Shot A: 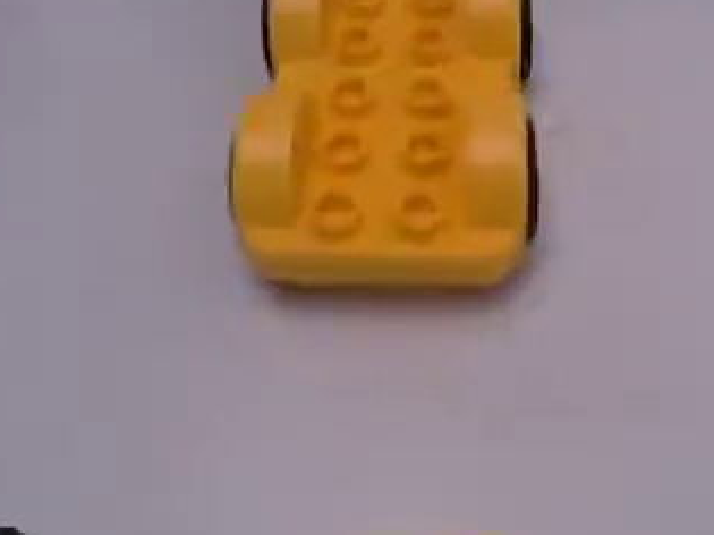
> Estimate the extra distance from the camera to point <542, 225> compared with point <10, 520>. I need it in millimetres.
26 millimeters
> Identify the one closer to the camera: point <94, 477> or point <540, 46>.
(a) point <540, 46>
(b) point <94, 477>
(b)
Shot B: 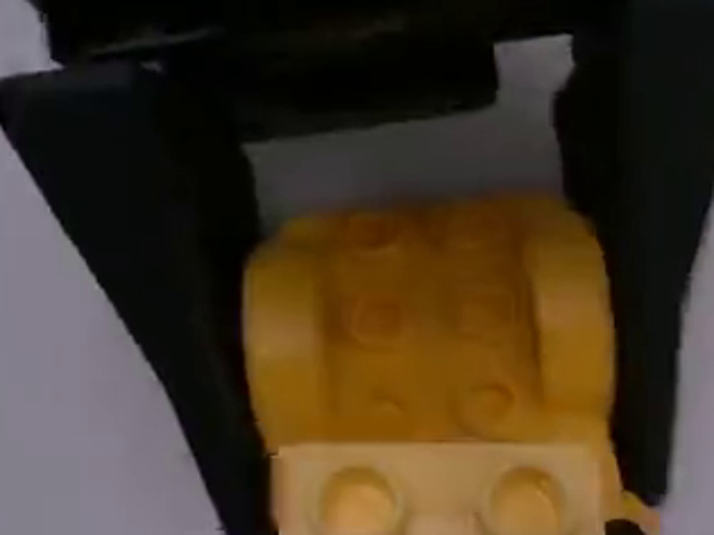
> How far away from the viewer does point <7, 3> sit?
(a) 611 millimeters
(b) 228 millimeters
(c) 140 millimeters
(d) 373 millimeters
(b)
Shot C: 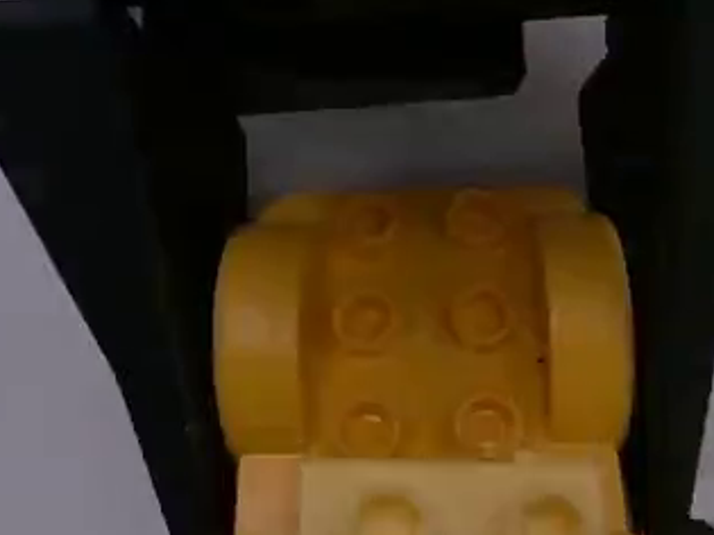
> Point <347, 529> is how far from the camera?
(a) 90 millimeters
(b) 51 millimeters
(a)
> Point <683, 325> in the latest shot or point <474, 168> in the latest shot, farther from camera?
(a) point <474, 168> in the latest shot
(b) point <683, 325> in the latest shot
(a)
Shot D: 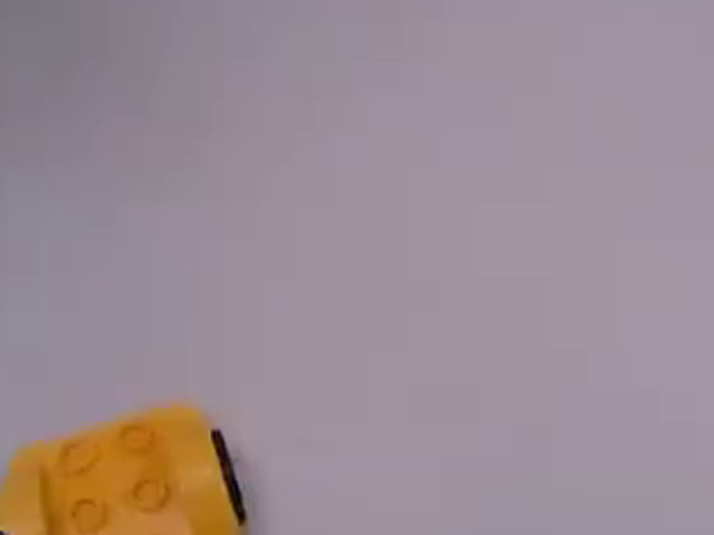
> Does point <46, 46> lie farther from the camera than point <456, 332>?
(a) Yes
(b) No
(a)
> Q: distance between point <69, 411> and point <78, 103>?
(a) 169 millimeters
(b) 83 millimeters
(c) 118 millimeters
(c)
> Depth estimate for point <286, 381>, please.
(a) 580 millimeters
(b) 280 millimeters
(b)
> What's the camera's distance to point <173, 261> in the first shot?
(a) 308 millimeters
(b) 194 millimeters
(b)
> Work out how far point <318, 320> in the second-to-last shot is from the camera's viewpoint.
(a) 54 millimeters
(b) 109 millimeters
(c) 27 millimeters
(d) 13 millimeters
(b)
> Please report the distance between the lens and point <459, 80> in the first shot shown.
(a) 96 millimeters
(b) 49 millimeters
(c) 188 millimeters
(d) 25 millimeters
(c)
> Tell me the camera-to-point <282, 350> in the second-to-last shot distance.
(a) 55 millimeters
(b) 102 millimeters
(b)
